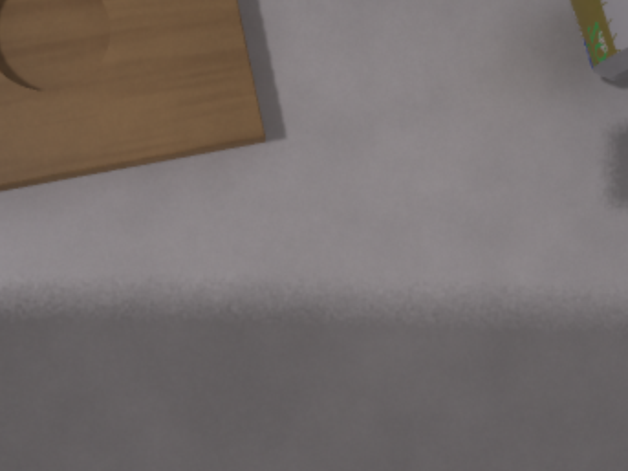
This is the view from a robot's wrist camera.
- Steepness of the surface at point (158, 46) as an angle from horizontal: 0°
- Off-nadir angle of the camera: 5°
